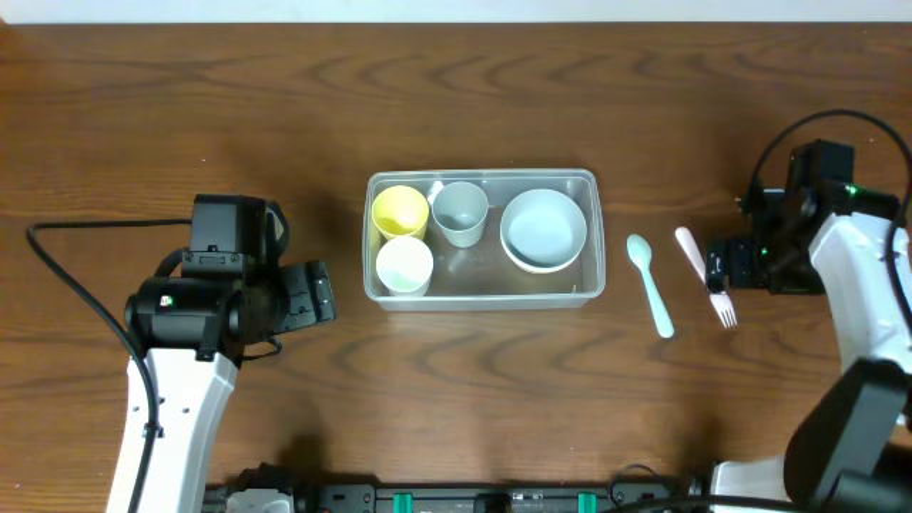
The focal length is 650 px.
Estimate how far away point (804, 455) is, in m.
0.48
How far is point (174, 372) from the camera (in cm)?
44.6
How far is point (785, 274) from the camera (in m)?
0.71
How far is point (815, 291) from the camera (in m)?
0.75
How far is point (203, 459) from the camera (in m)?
0.45
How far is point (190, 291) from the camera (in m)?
0.47
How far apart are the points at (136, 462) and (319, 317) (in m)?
0.26
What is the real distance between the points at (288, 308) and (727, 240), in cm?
51.1
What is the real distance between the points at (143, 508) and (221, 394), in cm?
8.9
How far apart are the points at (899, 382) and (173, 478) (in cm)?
47.5
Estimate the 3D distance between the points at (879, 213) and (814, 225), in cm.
5.1
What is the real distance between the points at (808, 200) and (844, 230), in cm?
5.6
